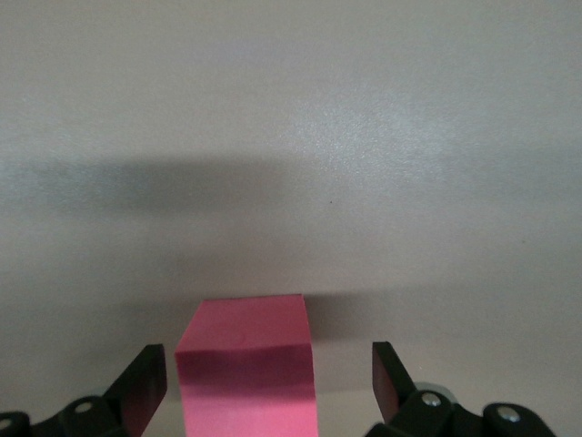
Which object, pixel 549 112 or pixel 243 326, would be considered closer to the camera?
pixel 243 326

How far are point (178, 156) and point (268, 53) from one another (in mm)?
74

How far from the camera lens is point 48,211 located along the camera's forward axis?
0.197 m

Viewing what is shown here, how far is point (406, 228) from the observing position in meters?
0.205

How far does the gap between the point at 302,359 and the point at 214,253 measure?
0.083 meters

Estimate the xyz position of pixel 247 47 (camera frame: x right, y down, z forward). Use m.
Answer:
(-0.024, -0.092, 0.188)

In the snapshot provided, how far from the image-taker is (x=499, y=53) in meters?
0.192

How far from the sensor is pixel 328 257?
0.206 m

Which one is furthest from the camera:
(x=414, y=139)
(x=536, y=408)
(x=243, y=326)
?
(x=536, y=408)

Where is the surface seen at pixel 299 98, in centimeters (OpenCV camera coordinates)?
(0.4, -6.6, 19.3)

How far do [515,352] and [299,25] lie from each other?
0.765ft

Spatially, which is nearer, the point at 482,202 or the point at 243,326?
the point at 243,326

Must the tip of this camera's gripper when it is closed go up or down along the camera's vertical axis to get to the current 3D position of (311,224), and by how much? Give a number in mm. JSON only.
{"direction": "up", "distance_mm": 57}

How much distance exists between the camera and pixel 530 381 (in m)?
0.221

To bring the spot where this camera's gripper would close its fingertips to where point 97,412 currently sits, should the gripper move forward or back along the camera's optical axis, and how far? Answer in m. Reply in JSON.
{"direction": "back", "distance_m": 0.063}

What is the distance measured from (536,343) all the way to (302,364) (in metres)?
0.164

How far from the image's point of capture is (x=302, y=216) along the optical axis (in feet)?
0.662

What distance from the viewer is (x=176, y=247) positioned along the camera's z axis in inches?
7.95

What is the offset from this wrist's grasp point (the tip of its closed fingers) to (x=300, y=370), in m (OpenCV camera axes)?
(0.014, 0.005, -0.013)

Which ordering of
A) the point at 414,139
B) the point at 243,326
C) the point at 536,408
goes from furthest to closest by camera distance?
the point at 536,408 → the point at 414,139 → the point at 243,326

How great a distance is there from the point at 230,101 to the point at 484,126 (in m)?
0.143

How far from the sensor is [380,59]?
19.1 cm

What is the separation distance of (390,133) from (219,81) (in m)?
0.098

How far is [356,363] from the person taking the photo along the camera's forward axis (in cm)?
21.6

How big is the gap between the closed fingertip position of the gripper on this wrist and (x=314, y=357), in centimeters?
6.1

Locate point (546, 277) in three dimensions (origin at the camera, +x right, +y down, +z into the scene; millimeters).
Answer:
(154, 35, 212)
